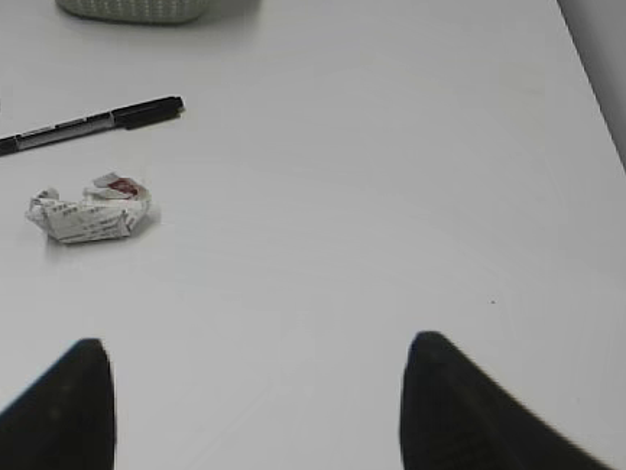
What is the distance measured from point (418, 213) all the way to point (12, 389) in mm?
257

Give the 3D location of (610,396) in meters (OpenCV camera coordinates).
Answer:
(0.158, 0.086, 0.390)

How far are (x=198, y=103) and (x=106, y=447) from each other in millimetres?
403

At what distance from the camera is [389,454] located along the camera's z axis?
35.2 centimetres

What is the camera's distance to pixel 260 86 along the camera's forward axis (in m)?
0.510

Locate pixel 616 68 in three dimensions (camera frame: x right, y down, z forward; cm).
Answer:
(22.9, -12.6, 55.8)

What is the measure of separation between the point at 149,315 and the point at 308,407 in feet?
0.325

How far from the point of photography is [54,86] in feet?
1.582

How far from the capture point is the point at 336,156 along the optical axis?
1.558 feet

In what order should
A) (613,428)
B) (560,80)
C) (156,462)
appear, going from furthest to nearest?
(560,80) → (613,428) → (156,462)

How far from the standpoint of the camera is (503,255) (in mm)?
441

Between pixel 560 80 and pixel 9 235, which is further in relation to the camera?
pixel 560 80

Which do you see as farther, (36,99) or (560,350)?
(36,99)

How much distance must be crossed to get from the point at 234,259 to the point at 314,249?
4.8cm

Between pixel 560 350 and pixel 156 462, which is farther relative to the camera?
pixel 560 350

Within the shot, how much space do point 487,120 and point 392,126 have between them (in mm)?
71

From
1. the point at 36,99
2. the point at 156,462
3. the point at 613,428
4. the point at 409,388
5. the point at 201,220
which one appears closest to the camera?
the point at 409,388

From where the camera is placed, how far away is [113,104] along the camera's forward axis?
1.570ft

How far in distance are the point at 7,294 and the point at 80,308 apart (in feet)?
0.132

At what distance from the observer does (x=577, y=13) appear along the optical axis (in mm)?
621

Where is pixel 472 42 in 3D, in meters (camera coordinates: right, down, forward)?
(0.124, -0.151, 0.571)

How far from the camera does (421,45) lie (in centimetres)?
56.2

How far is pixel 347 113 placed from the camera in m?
0.503
